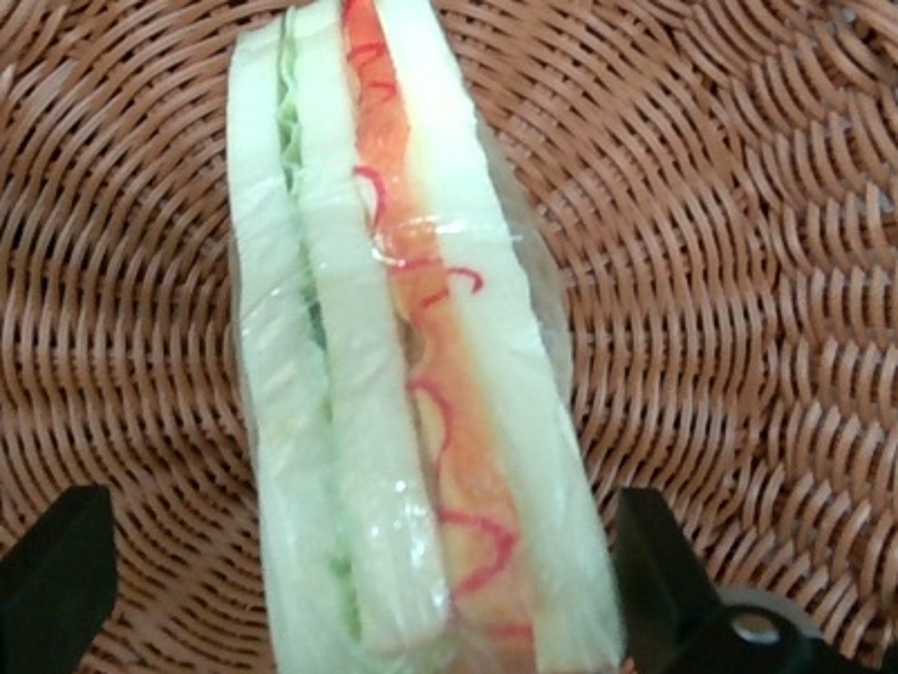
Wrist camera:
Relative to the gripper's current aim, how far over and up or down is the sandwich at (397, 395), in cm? Aligning the claw with the sandwich at (397, 395) in the tool frame takes 1 centimetre to the right and 3 centimetres up.
